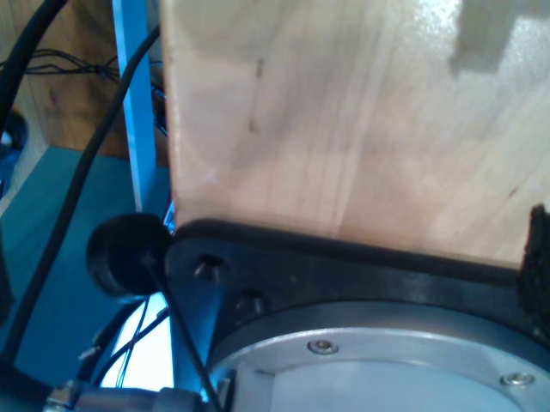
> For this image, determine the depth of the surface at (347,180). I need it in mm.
approx. 120mm
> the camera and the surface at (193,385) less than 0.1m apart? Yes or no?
no
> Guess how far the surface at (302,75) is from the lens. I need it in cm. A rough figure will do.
approx. 10cm
